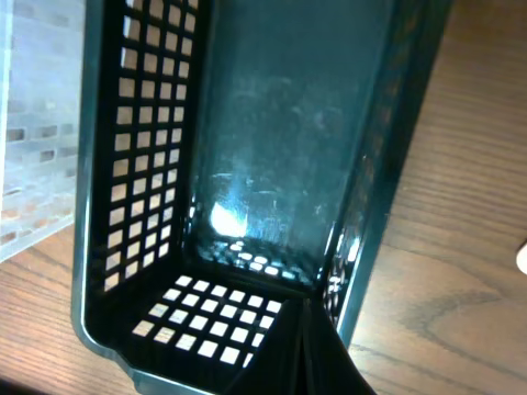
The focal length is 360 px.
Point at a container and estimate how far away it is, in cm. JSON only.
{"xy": [253, 97], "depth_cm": 21.5}
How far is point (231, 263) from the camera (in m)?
0.243
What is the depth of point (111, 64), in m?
0.144
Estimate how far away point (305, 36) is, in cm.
20.2
